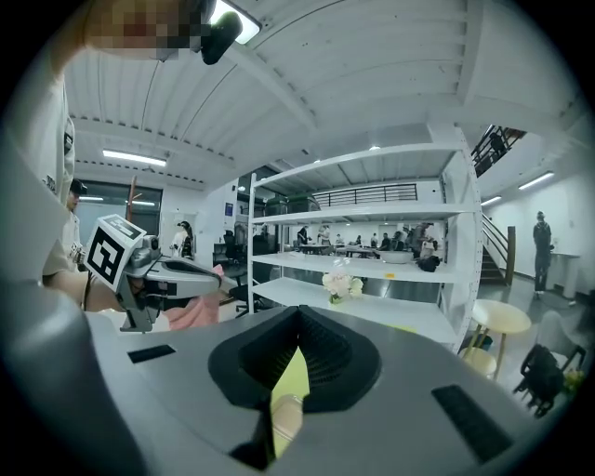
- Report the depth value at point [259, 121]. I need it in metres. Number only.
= 1.652
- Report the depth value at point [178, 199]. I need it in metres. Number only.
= 3.223
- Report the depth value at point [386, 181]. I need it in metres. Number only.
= 1.285
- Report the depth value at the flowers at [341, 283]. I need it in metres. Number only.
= 0.470
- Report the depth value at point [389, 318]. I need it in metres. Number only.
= 0.913
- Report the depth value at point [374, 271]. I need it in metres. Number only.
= 0.853
